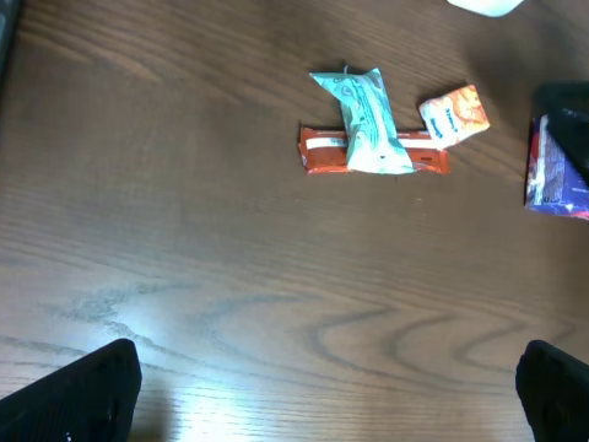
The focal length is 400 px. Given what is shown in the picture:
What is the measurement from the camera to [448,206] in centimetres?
46.0

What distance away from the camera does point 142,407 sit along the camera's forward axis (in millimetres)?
381

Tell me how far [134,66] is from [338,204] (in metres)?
0.235

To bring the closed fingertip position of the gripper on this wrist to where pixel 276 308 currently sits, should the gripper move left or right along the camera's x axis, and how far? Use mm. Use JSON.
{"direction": "left", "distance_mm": 24}

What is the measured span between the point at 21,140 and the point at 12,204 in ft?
0.180

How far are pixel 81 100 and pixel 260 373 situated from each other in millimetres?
307

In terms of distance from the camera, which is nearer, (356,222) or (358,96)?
(358,96)

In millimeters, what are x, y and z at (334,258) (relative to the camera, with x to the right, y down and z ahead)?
(43, 40, 426)

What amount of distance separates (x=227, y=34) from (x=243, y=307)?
27.0 centimetres

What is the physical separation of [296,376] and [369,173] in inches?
9.06

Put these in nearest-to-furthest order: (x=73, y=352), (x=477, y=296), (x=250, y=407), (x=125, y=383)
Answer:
(x=125, y=383)
(x=73, y=352)
(x=250, y=407)
(x=477, y=296)

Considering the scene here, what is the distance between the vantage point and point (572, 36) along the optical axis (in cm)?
50.5

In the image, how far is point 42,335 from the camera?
1.186 ft

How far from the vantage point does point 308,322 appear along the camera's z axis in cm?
42.0

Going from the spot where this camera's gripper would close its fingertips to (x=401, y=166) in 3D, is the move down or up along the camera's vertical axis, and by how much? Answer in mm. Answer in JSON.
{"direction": "up", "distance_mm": 88}

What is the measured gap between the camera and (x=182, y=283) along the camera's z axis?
0.389m

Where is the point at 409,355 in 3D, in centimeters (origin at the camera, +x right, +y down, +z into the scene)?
(13.2, 15.5, 44.9)

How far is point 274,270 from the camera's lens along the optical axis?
1.346ft

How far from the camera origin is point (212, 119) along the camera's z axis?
1.294 ft

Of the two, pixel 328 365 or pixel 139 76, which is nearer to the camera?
pixel 139 76

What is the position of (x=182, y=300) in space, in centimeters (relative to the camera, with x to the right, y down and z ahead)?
(-10.6, 7.6, 38.9)

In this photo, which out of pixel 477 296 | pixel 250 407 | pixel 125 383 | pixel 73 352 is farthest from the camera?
pixel 477 296

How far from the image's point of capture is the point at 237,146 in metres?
0.400

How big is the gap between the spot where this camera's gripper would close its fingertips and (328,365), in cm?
35.3

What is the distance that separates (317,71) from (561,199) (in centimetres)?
31.3

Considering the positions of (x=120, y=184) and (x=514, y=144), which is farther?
(x=514, y=144)

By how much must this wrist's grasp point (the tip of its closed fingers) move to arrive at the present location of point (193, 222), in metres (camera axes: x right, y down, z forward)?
(-0.103, -0.032, 0.296)
